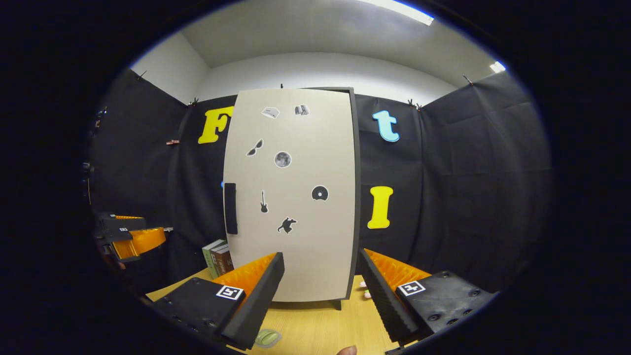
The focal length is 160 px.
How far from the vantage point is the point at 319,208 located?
0.08 metres

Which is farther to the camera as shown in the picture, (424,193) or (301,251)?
(424,193)

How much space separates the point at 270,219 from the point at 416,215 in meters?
0.22

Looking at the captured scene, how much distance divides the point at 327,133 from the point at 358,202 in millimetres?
47

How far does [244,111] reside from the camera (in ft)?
0.26

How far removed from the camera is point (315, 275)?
8.0 centimetres

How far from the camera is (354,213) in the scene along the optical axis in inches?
3.29

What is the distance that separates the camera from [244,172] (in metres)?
0.08

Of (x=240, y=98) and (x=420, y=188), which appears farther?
(x=420, y=188)

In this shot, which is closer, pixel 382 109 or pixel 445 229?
pixel 445 229

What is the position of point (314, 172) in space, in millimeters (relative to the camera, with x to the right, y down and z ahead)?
(-1, -5, 82)

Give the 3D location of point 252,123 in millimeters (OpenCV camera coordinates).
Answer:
(-37, -38, 79)

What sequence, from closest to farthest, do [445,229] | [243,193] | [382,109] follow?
[243,193]
[445,229]
[382,109]

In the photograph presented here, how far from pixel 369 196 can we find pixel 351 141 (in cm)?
13.3

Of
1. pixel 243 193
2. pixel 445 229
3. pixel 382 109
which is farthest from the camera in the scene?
pixel 382 109

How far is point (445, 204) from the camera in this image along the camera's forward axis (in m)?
0.15

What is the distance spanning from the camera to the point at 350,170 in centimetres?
8.4

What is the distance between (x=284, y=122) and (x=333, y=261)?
0.10 m

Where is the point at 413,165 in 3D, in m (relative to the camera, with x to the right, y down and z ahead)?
(0.145, -0.026, 0.202)

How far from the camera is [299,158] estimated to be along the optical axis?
0.08 m

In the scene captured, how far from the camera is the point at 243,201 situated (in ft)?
0.25

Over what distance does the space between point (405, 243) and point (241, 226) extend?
23.6 cm

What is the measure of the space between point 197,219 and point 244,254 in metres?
0.28
